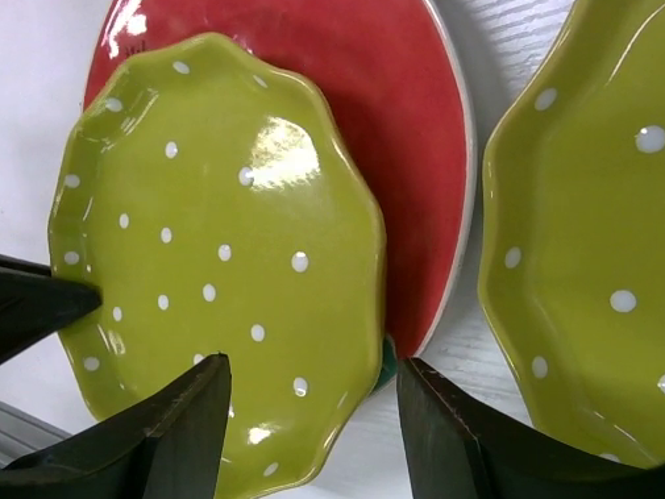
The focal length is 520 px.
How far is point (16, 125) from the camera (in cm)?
36.3
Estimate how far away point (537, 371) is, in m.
0.165
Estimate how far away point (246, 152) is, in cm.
20.6
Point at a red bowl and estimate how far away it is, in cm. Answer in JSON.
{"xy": [370, 40], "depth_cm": 17.5}
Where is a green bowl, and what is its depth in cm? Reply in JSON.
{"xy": [217, 211], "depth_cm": 21.9}
